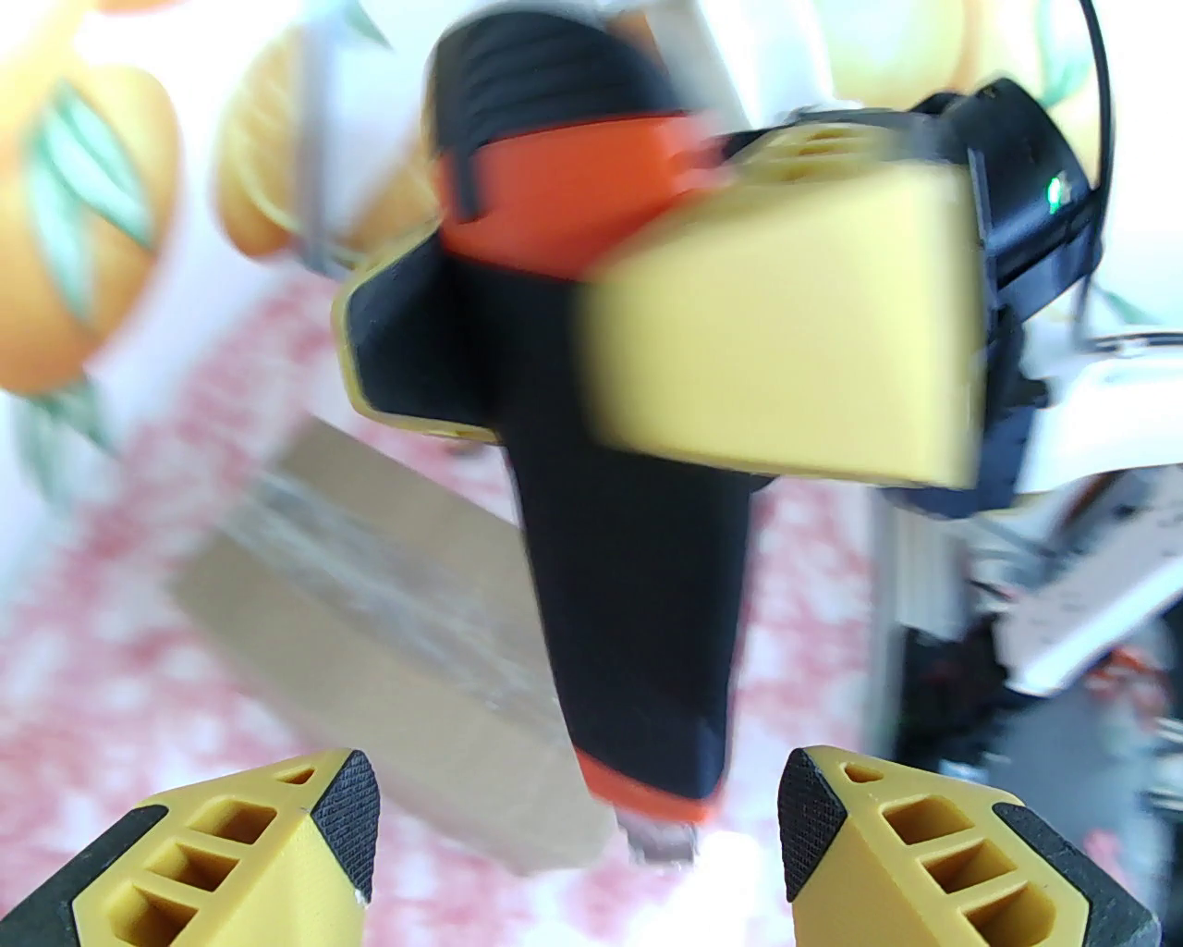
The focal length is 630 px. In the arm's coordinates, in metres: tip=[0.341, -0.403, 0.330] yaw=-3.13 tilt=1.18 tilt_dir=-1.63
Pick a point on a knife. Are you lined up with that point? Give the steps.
Knife: pixel (637, 573)
Spot straight below the gripper: (465, 870)
Error right in the image ≈ 0.008 m
Error up in the image ≈ 0.019 m
Image right, in the arm's axes = (cos(yaw), sin(yaw)) = (cos(-3.13), sin(-3.13)) = (-1.000, -0.012)
Image up, in the arm's axes = (-sin(yaw), cos(yaw)) = (0.012, -1.000)
Move = error right × image right + error up × image up = 0.008 × (-1.000, -0.012) + 0.019 × (0.012, -1.000) = (-0.008, -0.019) m
Target = tip + move = (0.341, -0.403) + (-0.008, -0.019) = (0.333, -0.422) m
Distance to move = √((-0.008)² + (-0.019)²) = 0.021 m
Lined up (within 0.02 m)? 0.021 ≥ 0.02, so no
